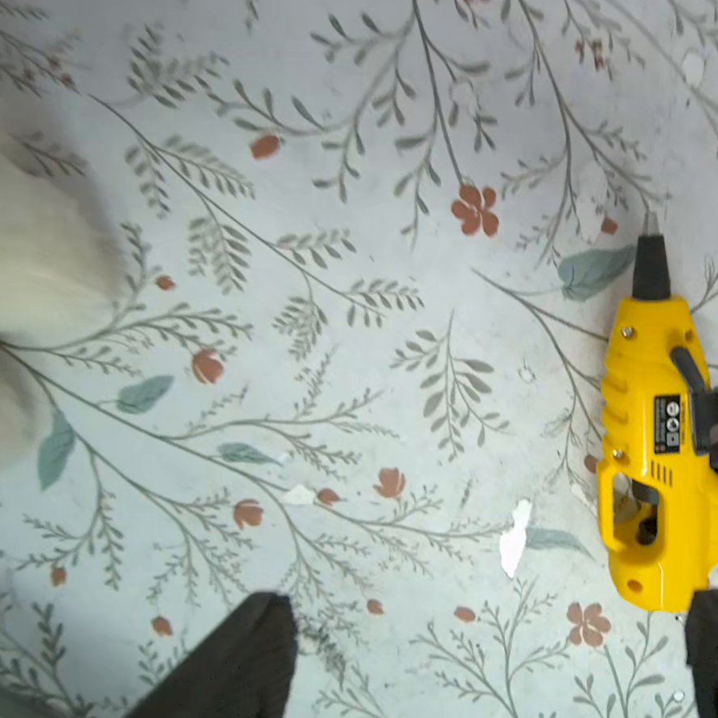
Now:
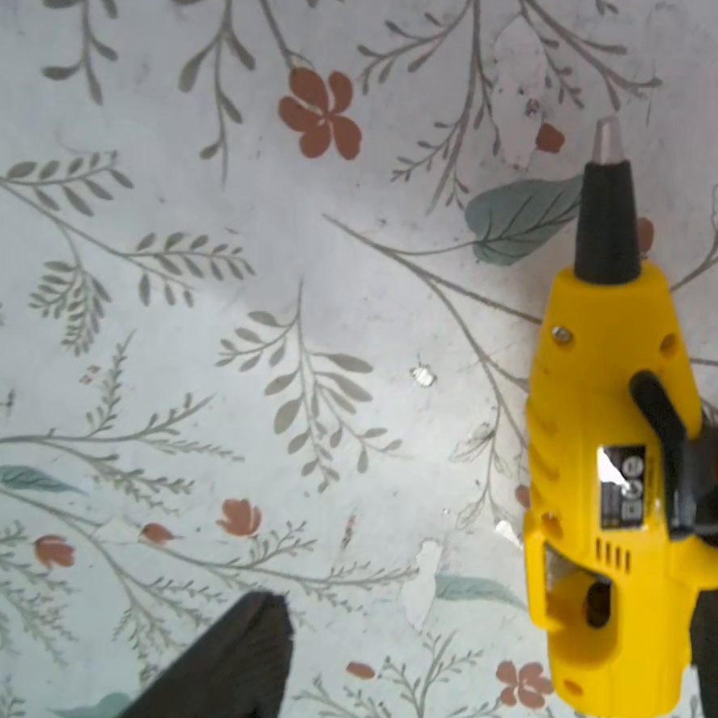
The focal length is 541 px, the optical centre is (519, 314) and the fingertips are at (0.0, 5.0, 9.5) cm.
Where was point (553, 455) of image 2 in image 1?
[624, 406]
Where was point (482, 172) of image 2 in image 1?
[569, 245]
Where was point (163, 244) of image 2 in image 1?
[368, 286]
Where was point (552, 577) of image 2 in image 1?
[617, 507]
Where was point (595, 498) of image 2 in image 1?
[650, 432]
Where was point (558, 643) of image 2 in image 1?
[621, 557]
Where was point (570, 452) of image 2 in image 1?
[635, 403]
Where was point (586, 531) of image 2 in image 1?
[645, 457]
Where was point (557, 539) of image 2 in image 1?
[625, 467]
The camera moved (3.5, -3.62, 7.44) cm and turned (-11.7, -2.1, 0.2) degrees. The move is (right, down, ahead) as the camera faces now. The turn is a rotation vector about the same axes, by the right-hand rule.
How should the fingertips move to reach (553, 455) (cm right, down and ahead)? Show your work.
In image 1: (624, 406)
Lens distortion: small
With the camera's turn undone = (624, 406) rotated by (11.7, 2.1, -0.2) degrees = (643, 295)
Shift in y = 295 − 455 = -160 px
Pixels from centre = 295 − 314 = -19 px
Depth = (focal length × move down − pixels from centre × move ahead) / shift = (541 × (-3.62) − (-19) × 7.44) / (-160) = (-1958.42 − (-141.36)) / (-160) = -1817.06 / (-160) = 11.4 cm
Right of the camera ≈ 0.7 cm
Down from the camera ≈ 2.8 cm
Offset = (right, down, depth) − fingertips = (0.7, 2.8, 11.4) − (0.0, 5.0, 9.5) = (0.7, -2.2, 1.9) cm
Between the fingers? no
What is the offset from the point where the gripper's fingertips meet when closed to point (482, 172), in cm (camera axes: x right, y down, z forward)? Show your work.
In image 1: (569, 245)
Lens distortion: small
With the camera's turn undone = (569, 245) rotated by (11.7, 2.1, -0.2) degrees = (592, 127)
Shift in x = 592 − 482 = 110 px
Pixels from centre = 592 − 519 = 73 px
Depth = (focal length × move right − pixels from centre × move ahead) / shift = (541 × 3.5 − 73 × 7.44) / 110 = (1893.5 − 543.12) / 110 = 1350.38 / 110 = 12.3 cm
Right of the camera ≈ -0.8 cm
Down from the camera ≈ -3.0 cm
Offset = (right, down, depth) − fingertips = (-0.8, -3.0, 12.3) − (0.0, 5.0, 9.5) = (-0.8, -8.0, 2.8) cm
Between the fingers? no
